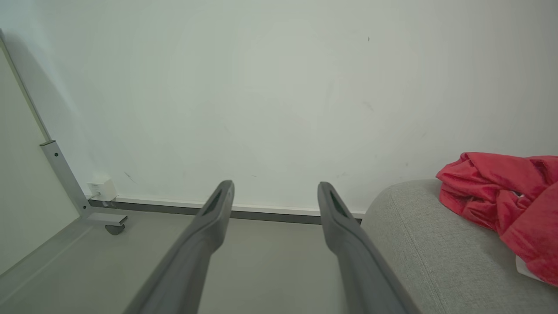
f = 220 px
1. Find the seat. Give the pixel, then the depth in centimeters.
column 431, row 253, 27.5 cm
